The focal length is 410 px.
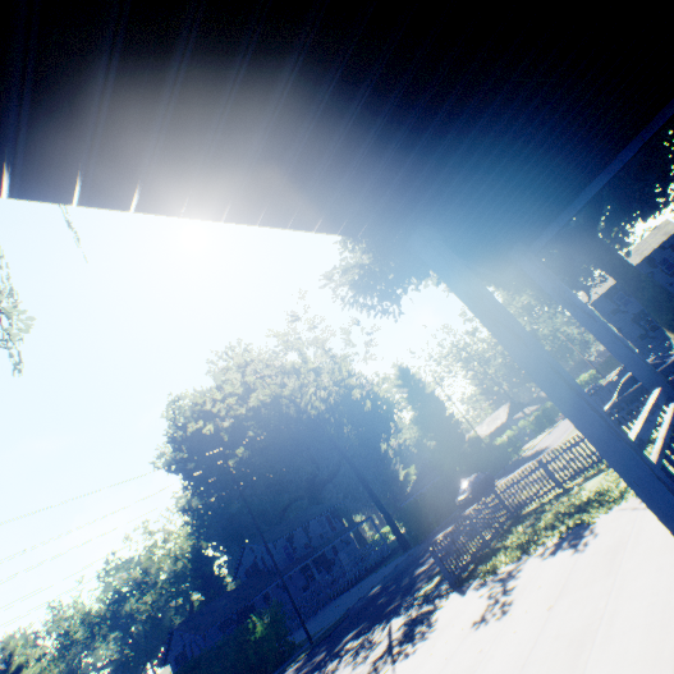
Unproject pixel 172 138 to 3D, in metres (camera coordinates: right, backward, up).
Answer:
(-0.77, -1.90, 0.94)

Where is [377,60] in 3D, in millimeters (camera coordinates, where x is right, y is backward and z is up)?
(225, -2125, 1506)

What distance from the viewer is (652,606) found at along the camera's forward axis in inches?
207

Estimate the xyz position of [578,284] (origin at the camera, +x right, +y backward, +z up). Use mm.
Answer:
(20578, -33531, 4552)

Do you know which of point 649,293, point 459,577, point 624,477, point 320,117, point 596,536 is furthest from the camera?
point 649,293

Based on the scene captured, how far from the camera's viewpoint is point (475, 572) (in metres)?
13.1

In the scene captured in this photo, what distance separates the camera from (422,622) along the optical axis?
1209 cm

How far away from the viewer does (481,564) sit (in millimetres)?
13465

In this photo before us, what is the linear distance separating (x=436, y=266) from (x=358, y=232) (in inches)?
34.0

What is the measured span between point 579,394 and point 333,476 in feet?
229

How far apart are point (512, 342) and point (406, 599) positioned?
56.2 ft

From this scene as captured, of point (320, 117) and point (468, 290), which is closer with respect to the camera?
point (320, 117)

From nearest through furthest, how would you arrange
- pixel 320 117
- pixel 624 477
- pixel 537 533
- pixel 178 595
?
pixel 320 117
pixel 624 477
pixel 537 533
pixel 178 595

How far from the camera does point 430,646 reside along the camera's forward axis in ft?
32.3

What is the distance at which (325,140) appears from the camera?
2370 mm

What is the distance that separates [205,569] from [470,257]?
73358 mm

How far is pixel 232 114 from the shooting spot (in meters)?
1.96

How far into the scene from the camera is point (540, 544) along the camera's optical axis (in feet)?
35.9

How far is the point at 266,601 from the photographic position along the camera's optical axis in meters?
44.2

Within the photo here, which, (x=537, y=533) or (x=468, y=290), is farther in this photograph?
(x=537, y=533)

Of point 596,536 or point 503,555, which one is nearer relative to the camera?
point 596,536

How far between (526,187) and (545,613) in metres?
7.21

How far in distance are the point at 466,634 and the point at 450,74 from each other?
10.4 meters
